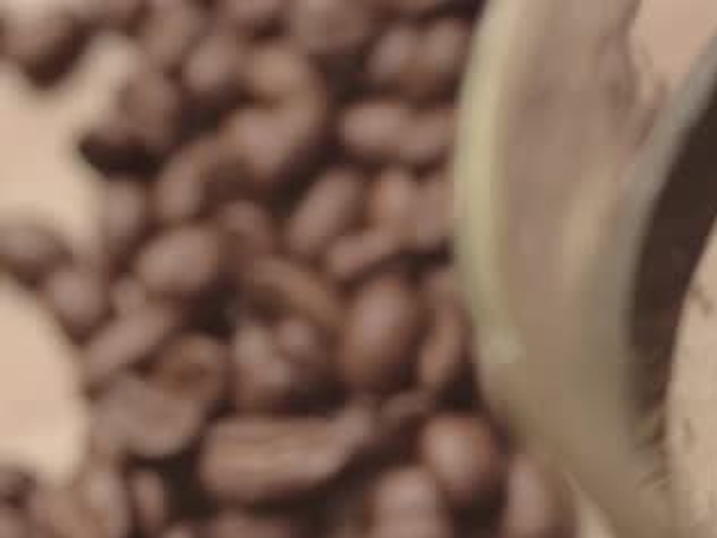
### I'd like the real length of the roasted coffee bean at x=277, y=457, please.
0.013 m.

### Estimate depth: the roasted coffee bean at x=277, y=457.
(A) 0.399 m
(B) 0.204 m
(C) 0.104 m
B

